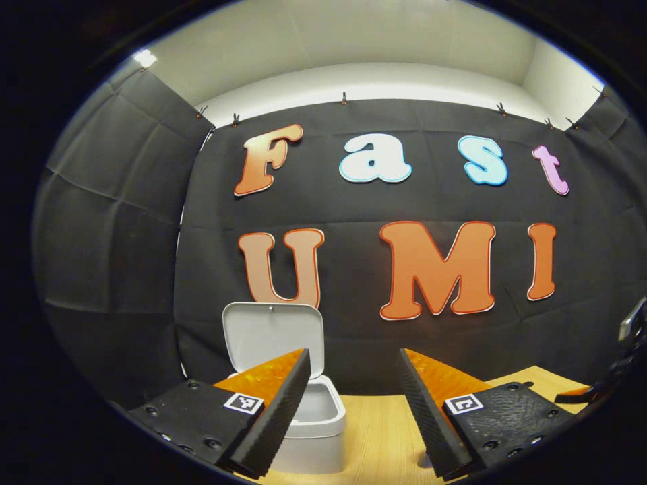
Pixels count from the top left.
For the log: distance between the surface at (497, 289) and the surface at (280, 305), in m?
0.66 meters

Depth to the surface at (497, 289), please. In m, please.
0.52 meters

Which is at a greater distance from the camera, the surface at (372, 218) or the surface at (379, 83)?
the surface at (379, 83)

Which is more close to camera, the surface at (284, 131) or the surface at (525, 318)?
the surface at (525, 318)

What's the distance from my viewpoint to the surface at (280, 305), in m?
0.43 meters

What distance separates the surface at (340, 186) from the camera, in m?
0.74 meters

